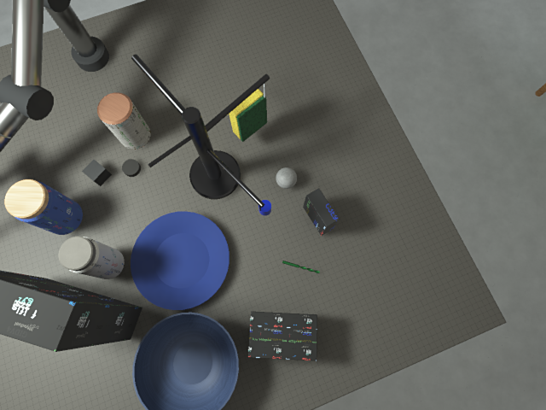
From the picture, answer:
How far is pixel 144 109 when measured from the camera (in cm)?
87.1

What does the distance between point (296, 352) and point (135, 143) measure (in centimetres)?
51.7

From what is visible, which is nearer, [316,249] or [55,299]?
[55,299]

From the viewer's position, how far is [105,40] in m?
0.919

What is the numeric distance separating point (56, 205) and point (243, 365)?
442 millimetres

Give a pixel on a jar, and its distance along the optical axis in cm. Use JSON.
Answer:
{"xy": [43, 207], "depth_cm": 67.2}

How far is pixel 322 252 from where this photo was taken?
786 mm

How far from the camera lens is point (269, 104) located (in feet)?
2.868

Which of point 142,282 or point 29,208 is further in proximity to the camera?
point 142,282

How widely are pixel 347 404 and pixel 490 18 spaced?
1800 mm

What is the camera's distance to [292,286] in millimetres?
768

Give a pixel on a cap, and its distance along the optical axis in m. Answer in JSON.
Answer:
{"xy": [131, 167], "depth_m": 0.821}

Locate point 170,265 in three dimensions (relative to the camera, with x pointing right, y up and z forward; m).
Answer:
(-0.201, -0.117, 0.775)

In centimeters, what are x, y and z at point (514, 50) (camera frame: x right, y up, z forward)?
(109.4, 69.9, 180.1)

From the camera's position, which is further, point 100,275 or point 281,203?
point 281,203

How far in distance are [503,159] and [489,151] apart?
0.065 m

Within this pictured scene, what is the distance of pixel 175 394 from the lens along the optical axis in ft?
2.312

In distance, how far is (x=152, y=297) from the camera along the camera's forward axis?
29.32 inches

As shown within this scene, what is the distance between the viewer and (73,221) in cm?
77.1
